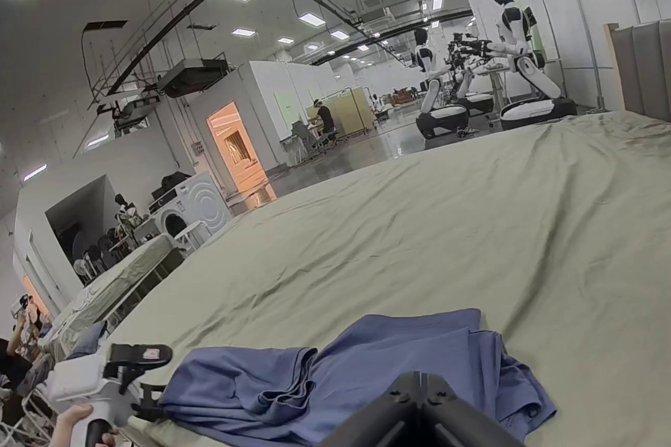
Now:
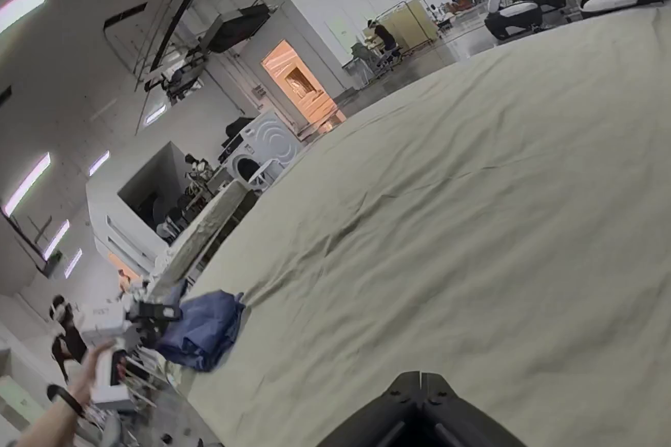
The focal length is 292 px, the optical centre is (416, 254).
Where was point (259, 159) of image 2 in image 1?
[187, 218]
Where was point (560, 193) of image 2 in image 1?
[440, 294]
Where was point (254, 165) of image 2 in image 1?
[182, 223]
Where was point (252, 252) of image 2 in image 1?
[192, 314]
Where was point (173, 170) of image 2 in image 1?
[100, 206]
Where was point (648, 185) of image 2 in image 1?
[498, 289]
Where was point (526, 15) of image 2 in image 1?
[454, 118]
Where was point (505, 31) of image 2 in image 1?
[432, 131]
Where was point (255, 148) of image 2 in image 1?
[186, 206]
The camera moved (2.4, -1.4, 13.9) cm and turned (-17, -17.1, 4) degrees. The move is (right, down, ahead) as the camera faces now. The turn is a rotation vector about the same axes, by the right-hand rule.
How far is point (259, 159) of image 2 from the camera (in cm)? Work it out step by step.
Same point in image 1: (187, 218)
Lens distortion: too large to triangulate
Estimated depth ≈ 237.9 cm
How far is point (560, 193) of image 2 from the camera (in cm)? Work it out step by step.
Same point in image 1: (440, 294)
Lens distortion: too large to triangulate
Estimated depth ≈ 23.6 cm
